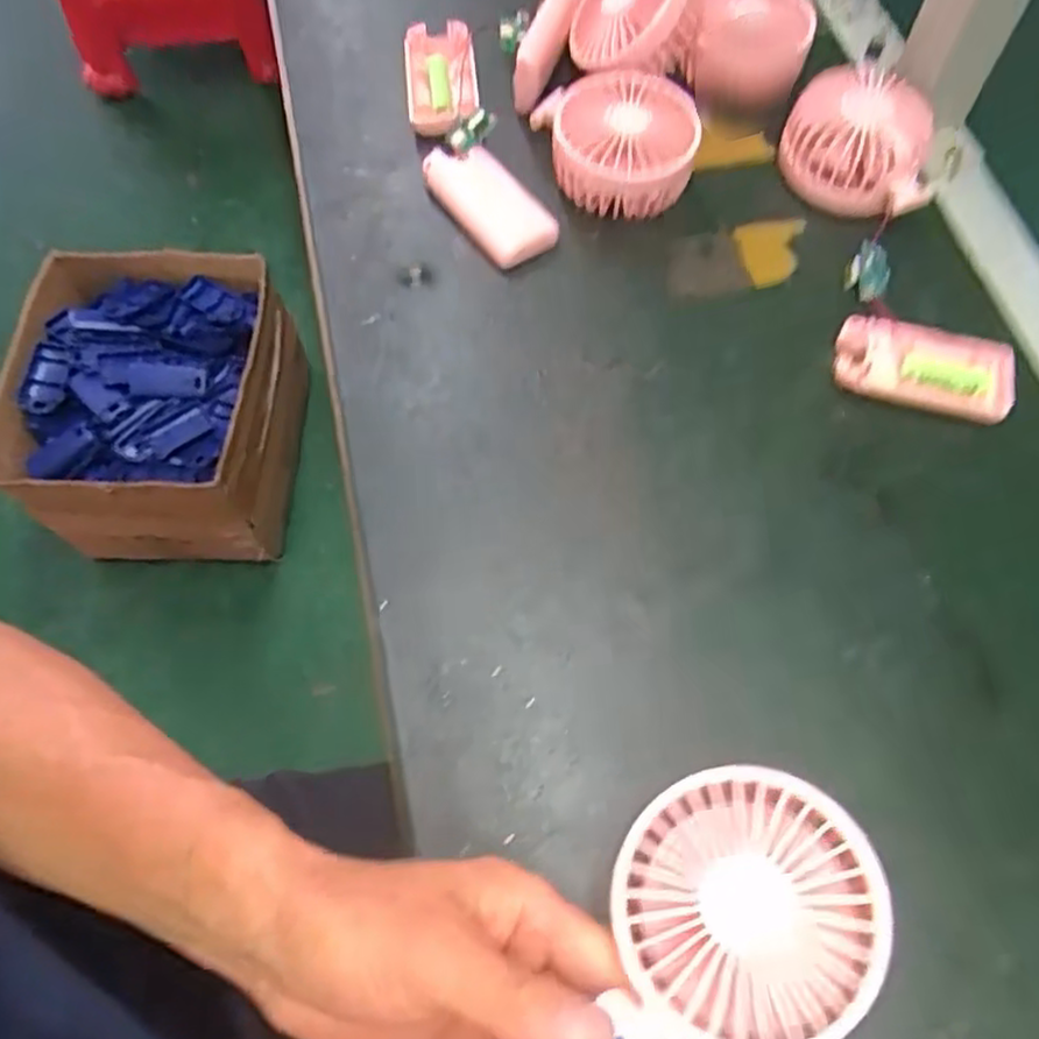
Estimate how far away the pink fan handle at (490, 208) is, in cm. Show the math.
Opposite edges: (435, 148), (535, 258)
Actual span ≈ 9.0 cm
Apparent span = √((535 − 435)² + (258 − 148)²) = 149 px
Focal length ≈ 810 px
Distance = focal length × actual span ÷ apparent span = 810 × 9.0 ÷ 149 = 48.9 cm
